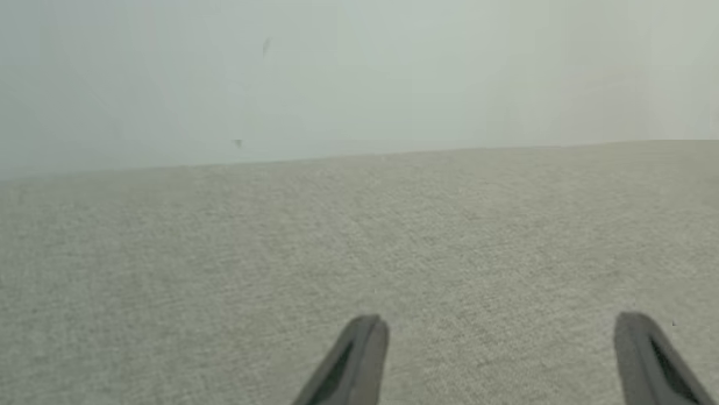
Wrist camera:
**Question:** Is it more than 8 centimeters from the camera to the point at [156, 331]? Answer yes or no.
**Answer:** yes

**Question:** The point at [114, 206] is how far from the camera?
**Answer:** 27.6 centimeters

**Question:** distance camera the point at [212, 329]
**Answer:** 19.0 centimeters

